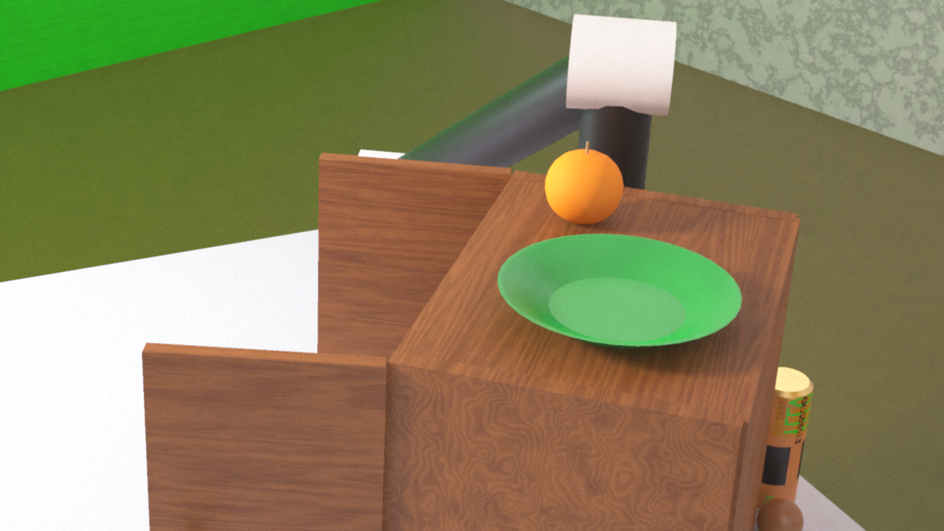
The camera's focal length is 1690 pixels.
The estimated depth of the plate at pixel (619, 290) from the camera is 4.3 ft.
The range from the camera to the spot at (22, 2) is 14.5 ft.
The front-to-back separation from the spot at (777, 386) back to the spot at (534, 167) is 8.6 ft.
